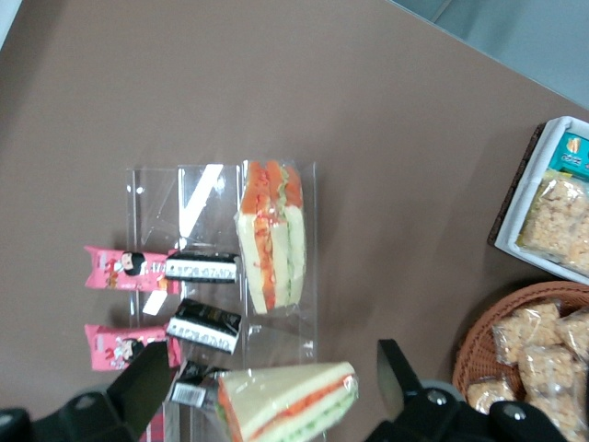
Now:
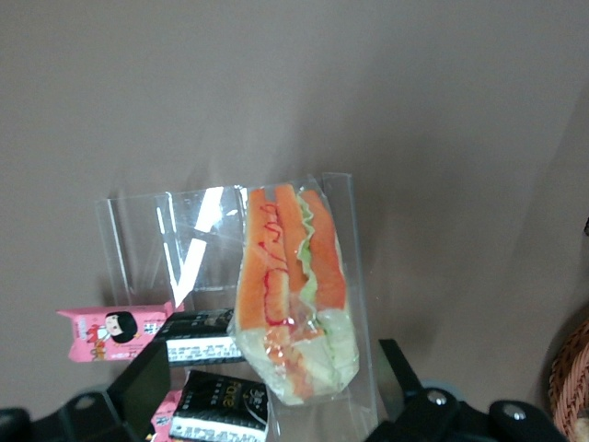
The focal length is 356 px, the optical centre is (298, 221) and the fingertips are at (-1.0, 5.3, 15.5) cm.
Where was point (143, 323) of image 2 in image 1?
[150, 262]
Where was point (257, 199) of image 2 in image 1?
[254, 166]
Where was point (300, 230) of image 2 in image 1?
[280, 181]
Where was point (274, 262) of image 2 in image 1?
[263, 192]
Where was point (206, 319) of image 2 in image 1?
[204, 254]
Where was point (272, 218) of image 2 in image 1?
[263, 175]
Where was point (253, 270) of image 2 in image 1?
[251, 193]
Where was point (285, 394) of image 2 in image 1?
[257, 290]
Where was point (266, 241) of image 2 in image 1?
[259, 184]
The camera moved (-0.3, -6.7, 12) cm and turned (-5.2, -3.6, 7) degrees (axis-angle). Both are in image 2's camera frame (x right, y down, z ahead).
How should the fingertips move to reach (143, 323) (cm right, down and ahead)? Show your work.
Match in image 1: (150, 262)
Lens distortion: small
Corrected for the turn = (150, 262) rotated by (5.2, 3.6, -7) degrees = (181, 245)
Shift in y = 245 − 323 = -78 px
Pixels from centre = 245 − 221 = 24 px
Depth = (focal length × move down − pixels from centre × move ahead) ÷ shift = (356 × (-6.7) − 24 × 12) ÷ (-78) = (-2385.2 − 288) ÷ (-78) = -2673.2 ÷ (-78) = 34.3 cm
Right of the camera ≈ -15.2 cm
Down from the camera ≈ 10.0 cm
Offset = (right, down, depth) − fingertips = (-15.2, 10.0, 34.3) − (-1.0, 5.3, 15.5) = (-14.2, 4.7, 18.8) cm
If I closed now, would that point be between the fingertips? no
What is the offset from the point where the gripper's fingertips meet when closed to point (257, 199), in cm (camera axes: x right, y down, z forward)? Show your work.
Match in image 1: (254, 166)
Lens distortion: small
Corrected for the turn = (254, 166) rotated by (5.2, 3.6, -7) degrees = (268, 137)
Shift in y = 137 − 199 = -62 px
Pixels from centre = 137 − 221 = -84 px
Depth = (focal length × move down − pixels from centre × move ahead) ÷ shift = (356 × (-6.7) − (-84) × 12) ÷ (-62) = (-2385.2 − (-1008)) ÷ (-62) = -1377.2 ÷ (-62) = 22.2 cm
Right of the camera = (x − centre x) × depth ÷ focal length = (257 − 298) × 22.2 ÷ 356 = -2.6 cm
Down from the camera = (y − centre y) × depth ÷ focal length = (199 − 221) × 22.2 ÷ 356 = -1.4 cm
Offset = (right, down, depth) − fingertips = (-2.6, -1.4, 22.2) − (-1.0, 5.3, 15.5) = (-1.6, -6.7, 6.7) cm
If I closed now, would that point be between the fingertips? no
